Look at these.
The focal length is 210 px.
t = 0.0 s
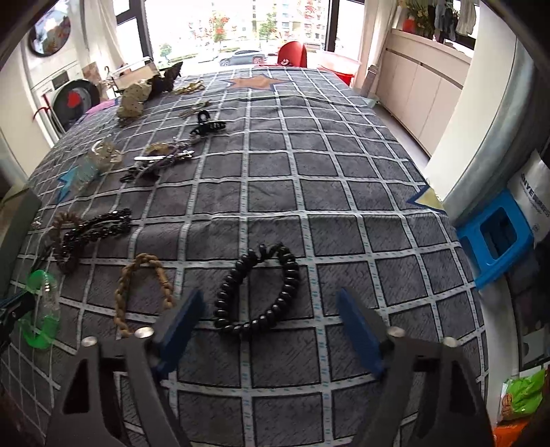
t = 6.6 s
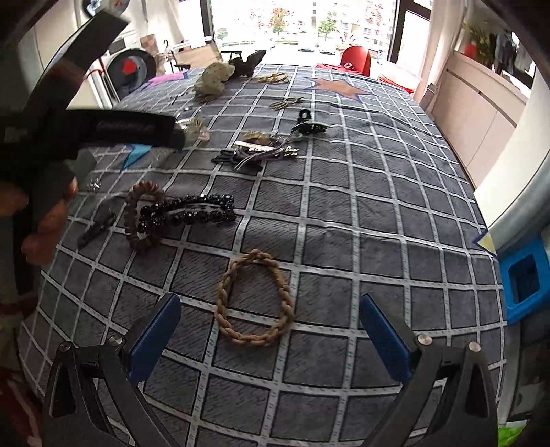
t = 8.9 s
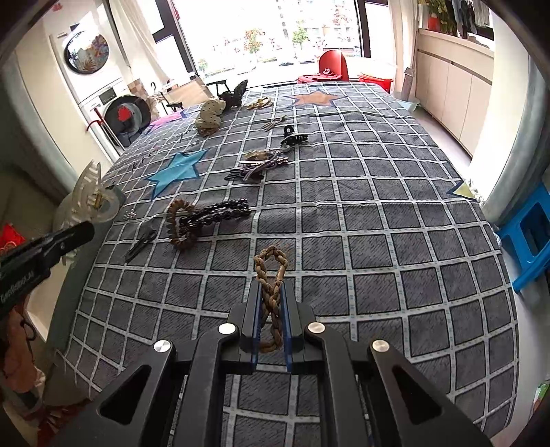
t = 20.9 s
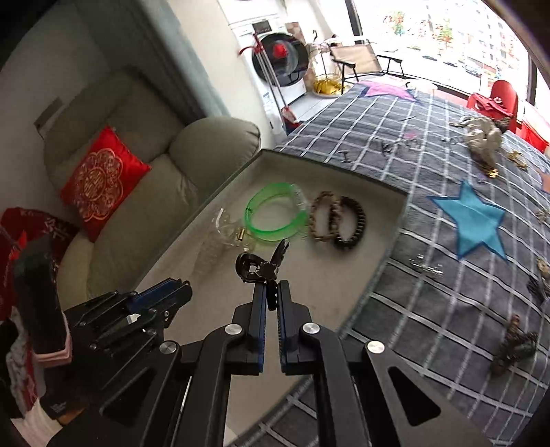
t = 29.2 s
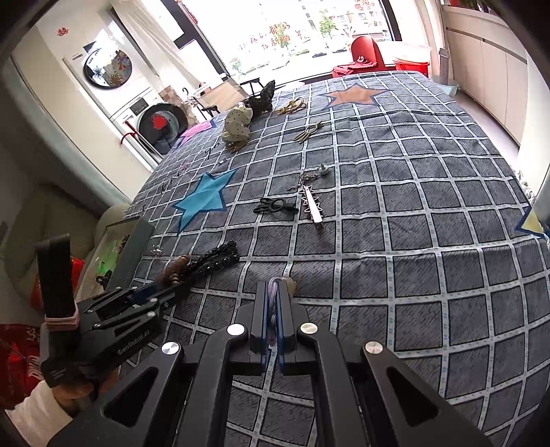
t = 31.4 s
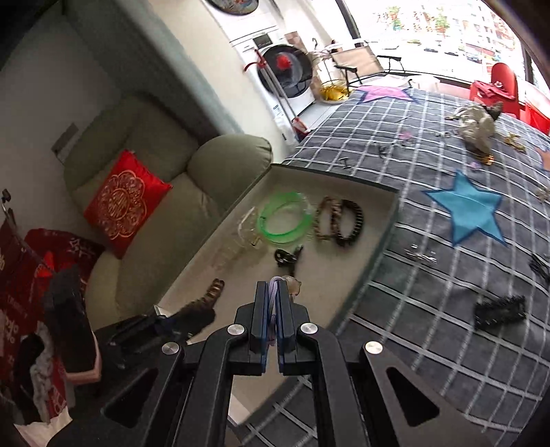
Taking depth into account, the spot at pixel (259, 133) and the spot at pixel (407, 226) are 111.3 cm apart.
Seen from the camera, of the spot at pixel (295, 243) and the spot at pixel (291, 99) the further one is the spot at pixel (291, 99).
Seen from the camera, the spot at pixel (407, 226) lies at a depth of 20.6 cm.
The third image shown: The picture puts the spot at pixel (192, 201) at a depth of 26.1 cm.
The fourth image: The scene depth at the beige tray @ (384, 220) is 19.8 cm.
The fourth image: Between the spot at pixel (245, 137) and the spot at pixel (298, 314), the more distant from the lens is the spot at pixel (245, 137).
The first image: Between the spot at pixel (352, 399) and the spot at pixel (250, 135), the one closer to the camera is the spot at pixel (352, 399).
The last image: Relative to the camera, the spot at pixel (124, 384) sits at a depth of 4.2 cm.
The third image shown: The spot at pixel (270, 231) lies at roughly 20.6 cm from the camera.
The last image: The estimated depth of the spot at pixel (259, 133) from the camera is 113.1 cm.
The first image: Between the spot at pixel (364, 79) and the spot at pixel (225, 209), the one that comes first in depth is the spot at pixel (225, 209).
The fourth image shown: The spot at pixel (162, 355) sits 6.3 cm from the camera.
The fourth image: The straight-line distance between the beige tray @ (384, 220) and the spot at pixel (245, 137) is 44.7 cm.
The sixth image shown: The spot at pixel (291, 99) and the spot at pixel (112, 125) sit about 141.8 cm from each other.
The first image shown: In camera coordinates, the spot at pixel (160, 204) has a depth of 16.1 cm.
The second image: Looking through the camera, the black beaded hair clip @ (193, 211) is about 15.1 cm away.
